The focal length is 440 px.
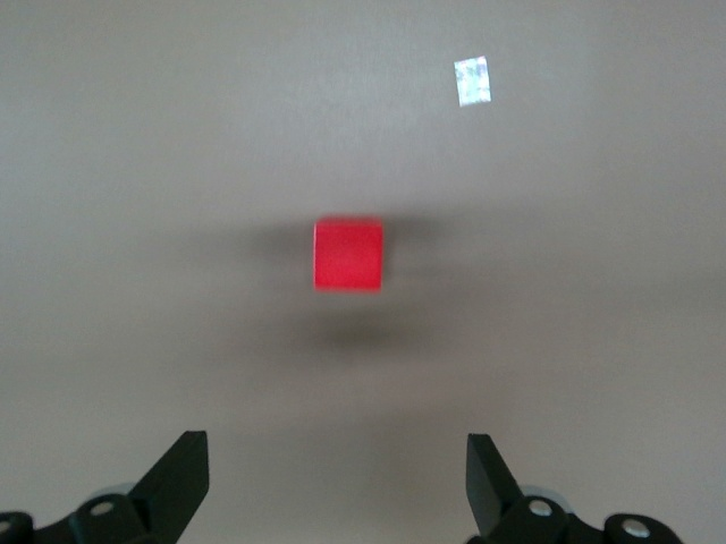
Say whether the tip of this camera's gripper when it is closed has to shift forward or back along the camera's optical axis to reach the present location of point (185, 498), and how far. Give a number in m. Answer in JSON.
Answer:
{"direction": "back", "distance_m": 0.032}

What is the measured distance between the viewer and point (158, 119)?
333mm

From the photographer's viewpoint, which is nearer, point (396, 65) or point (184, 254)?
point (396, 65)

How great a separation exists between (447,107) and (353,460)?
318 mm

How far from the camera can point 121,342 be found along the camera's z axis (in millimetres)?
379

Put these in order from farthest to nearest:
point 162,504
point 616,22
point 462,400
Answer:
point 462,400
point 616,22
point 162,504

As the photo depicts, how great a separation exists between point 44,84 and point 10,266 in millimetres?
151

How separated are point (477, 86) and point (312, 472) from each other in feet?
1.187

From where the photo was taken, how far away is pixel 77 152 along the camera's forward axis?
0.339 metres

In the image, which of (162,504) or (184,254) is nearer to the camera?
(162,504)

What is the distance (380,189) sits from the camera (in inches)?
13.64

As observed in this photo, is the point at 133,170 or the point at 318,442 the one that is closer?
the point at 133,170

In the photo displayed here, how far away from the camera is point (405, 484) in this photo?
0.414 metres

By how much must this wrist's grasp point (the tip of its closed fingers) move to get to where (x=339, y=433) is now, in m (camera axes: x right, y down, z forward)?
(-0.014, 0.081, 0.237)

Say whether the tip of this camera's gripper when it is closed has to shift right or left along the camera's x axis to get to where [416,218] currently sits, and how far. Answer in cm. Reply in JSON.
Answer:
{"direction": "right", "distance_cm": 5.1}

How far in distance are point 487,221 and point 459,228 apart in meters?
0.022

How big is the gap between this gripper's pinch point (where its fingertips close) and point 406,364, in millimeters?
224

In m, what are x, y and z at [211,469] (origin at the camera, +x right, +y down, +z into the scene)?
(-0.146, 0.181, 0.410)

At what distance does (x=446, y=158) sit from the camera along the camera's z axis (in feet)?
1.116

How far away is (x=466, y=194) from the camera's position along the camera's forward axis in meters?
0.347

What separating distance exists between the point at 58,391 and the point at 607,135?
511 millimetres

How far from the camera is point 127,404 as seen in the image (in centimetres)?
39.4

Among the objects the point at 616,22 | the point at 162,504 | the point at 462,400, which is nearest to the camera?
the point at 162,504

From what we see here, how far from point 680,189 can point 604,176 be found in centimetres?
6.3

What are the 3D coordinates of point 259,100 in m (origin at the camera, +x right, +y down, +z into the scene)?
(-0.081, -0.133, 0.330)

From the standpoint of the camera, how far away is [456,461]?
1.338ft

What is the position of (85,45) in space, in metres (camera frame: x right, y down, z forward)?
(-0.207, -0.170, 0.320)
